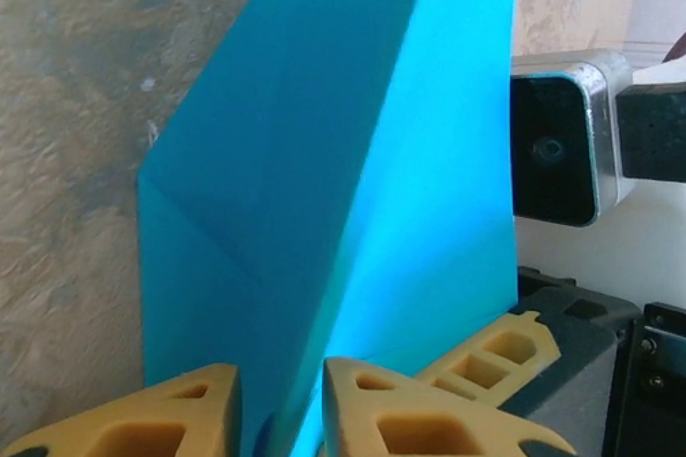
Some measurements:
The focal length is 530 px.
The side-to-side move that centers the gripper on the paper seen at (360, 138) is 0.5 in to the right.
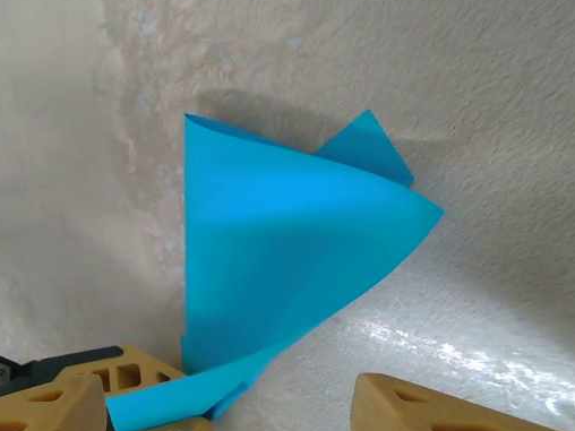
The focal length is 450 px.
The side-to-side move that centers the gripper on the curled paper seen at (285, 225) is 0.6 in to the right.
